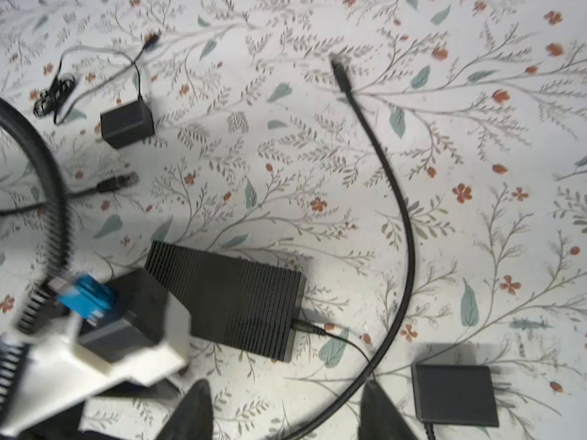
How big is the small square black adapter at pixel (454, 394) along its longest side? 51 mm
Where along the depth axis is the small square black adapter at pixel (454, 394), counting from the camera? 229 mm
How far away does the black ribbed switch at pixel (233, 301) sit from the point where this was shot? 278 mm
